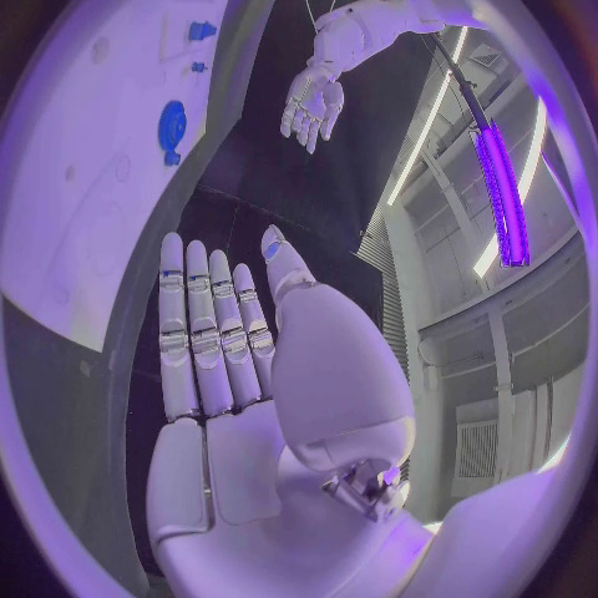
Prompt: Need depth of the surface at (383, 138) from the camera. Round it. Say it as you would aloud.
Response: Eighty-three centimetres

Prompt: how about the surface at (425, 333), is it farther than 300 centimetres from the camera
Write 1 for yes and 0 for no.
Response: 0

Prompt: How much more remote from the camera is the surface at (197, 155) than the surface at (163, 211)? Round it. Say it as you would aloud.
Response: Six centimetres

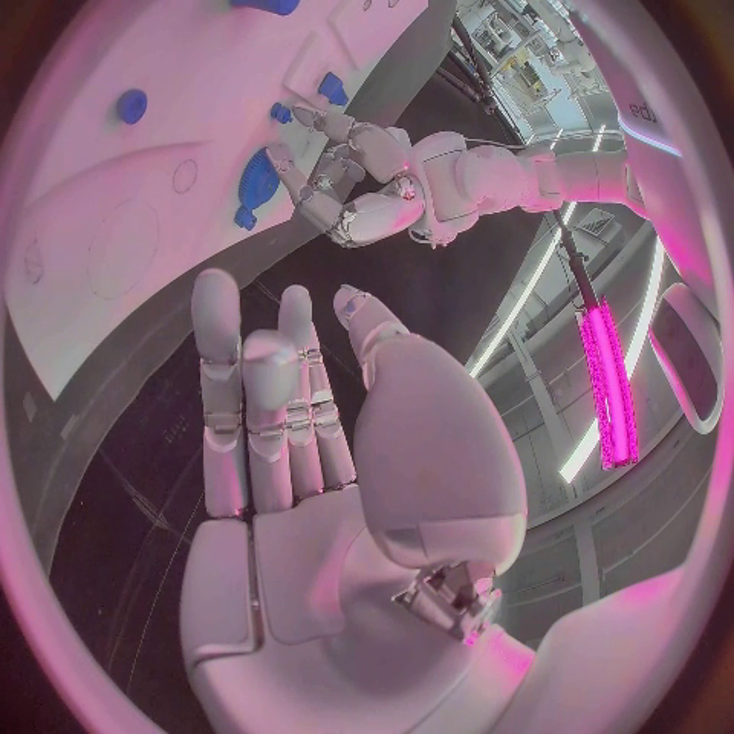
Prompt: Need depth of the surface at (511, 265) from the camera. Round it. Say it as you would aloud.
Response: Ninety-eight centimetres

Prompt: how about the surface at (470, 334), is it farther than 50 centimetres from the camera
Write 1 for yes and 0 for no.
Response: 1

Prompt: How much more remote from the camera is the surface at (493, 383) than the surface at (196, 497)? Round it. Say it as you would aloud.
Response: One hundred ninety-two centimetres

